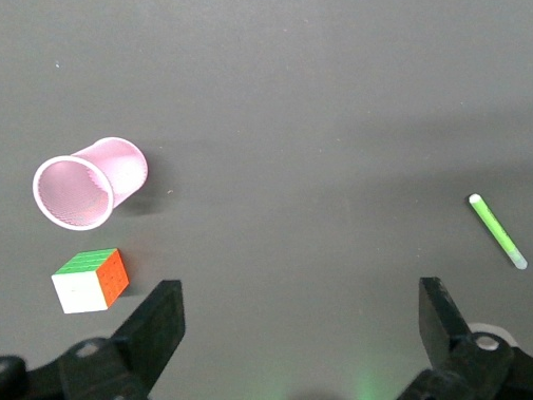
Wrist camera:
Please work out how wide the pink cup near x=77, y=188 is. Report lengths in inches.
=> 3.3in
